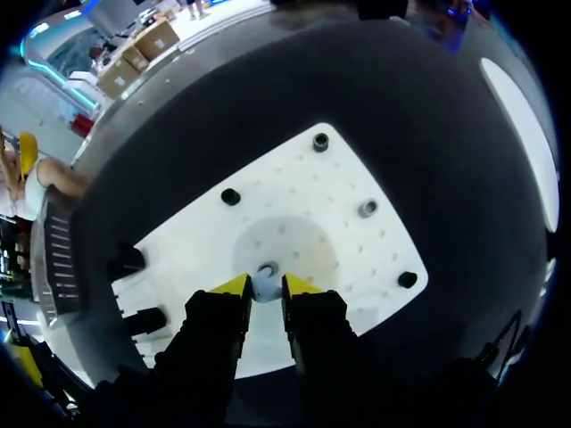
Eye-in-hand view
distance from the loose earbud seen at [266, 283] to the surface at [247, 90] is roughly 19 centimeters
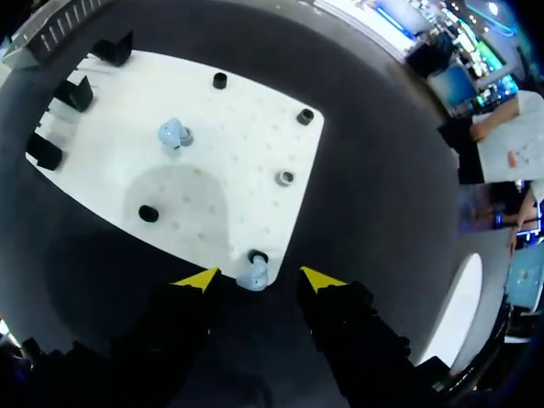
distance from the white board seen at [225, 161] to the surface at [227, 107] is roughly 5 centimeters
